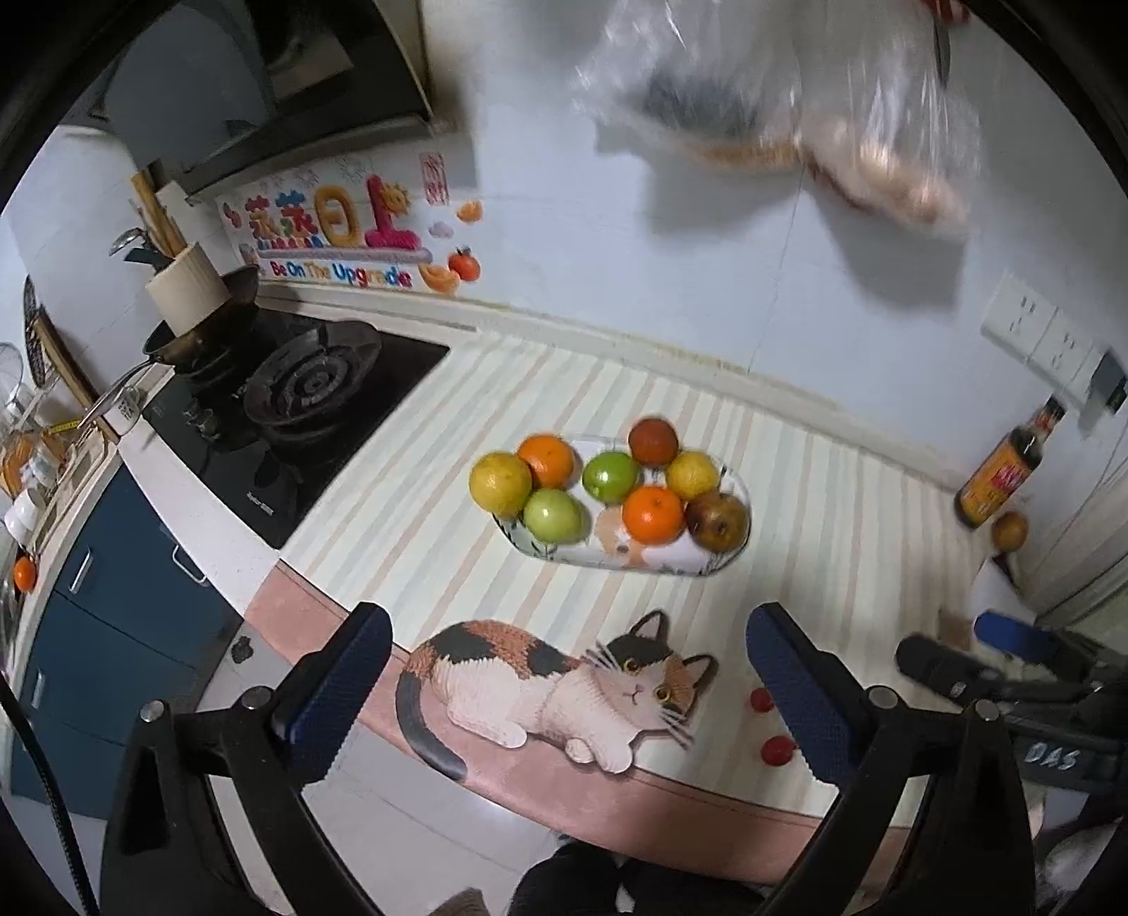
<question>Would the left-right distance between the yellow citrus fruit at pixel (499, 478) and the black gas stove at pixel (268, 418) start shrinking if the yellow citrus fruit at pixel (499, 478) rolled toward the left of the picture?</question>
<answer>Yes</answer>
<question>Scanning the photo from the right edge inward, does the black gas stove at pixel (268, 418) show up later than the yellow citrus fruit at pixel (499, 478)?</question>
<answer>Yes</answer>
